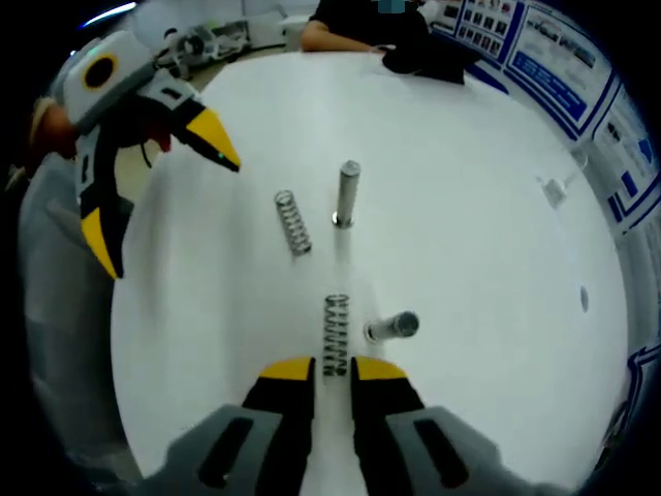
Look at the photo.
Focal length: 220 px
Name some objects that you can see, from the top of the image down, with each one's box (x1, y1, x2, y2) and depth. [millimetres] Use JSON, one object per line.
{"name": "metal pin", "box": [333, 160, 360, 228], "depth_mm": 114}
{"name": "metal spring", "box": [275, 190, 312, 256], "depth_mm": 151}
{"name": "metal spring", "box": [322, 295, 349, 376], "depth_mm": 135}
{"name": "metal pin", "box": [364, 311, 419, 343], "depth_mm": 83}

